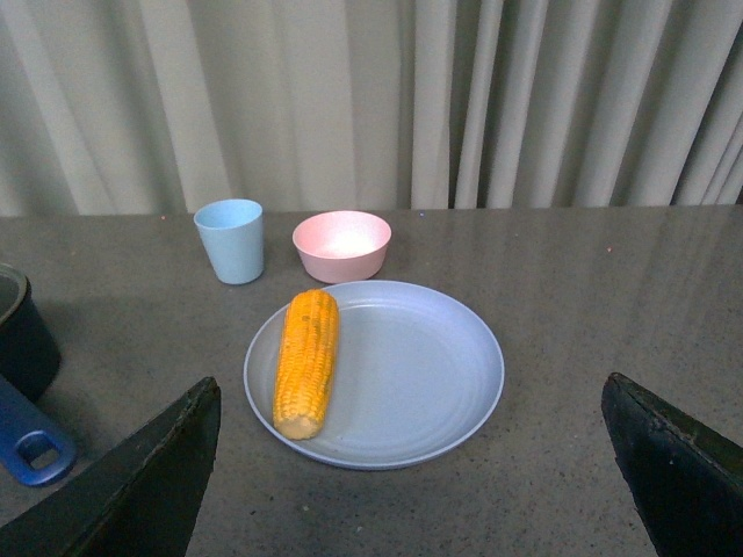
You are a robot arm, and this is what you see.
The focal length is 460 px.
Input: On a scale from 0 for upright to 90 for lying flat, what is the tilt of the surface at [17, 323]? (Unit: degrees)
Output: 5°
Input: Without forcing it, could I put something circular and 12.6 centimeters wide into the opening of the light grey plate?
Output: Yes
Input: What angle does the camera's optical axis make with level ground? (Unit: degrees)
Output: 33°
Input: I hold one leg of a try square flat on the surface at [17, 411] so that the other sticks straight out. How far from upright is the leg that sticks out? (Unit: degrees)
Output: 27°
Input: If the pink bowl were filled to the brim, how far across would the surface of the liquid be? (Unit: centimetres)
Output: 11.2 centimeters
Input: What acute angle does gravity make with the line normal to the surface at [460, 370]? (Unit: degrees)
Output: 15°
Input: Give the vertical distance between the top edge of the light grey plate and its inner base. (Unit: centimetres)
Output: 2.3 centimeters
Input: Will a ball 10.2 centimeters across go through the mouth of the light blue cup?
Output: No
